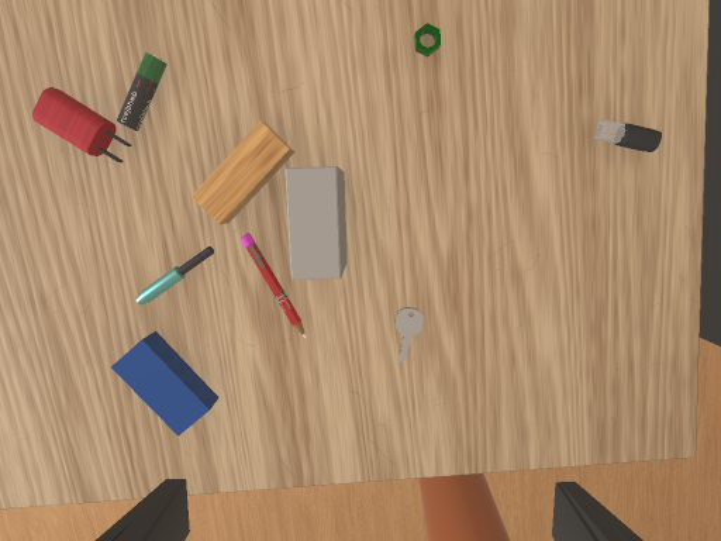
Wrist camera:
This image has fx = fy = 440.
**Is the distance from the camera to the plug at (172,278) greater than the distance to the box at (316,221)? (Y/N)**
Y

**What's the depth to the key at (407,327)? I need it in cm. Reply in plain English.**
The estimated depth of the key at (407,327) from the camera is 32.4cm.

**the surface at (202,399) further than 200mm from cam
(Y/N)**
Y

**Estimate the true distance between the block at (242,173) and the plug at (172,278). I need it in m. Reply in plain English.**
From the block at (242,173) to the plug at (172,278) it is 0.094m.

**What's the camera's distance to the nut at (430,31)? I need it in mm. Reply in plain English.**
The estimated depth of the nut at (430,31) from the camera is 287mm.

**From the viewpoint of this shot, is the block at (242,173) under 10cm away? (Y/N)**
N

